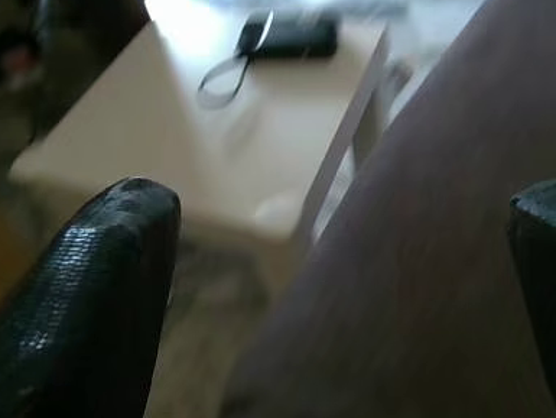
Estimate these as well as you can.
From where the picture was taken, the spot at (x=129, y=84) is about 31.6 in away.
Looking through the camera, the spot at (x=553, y=91) is about 11.8 in away.
Comparing how far the spot at (x=103, y=320) and the spot at (x=315, y=138) are from the camera, the farther is the spot at (x=315, y=138).
The camera is separated from the spot at (x=113, y=313) by 2.8 in.
The straight-line distance between the spot at (x=122, y=33) and the spot at (x=113, y=313) is 35.1 in.
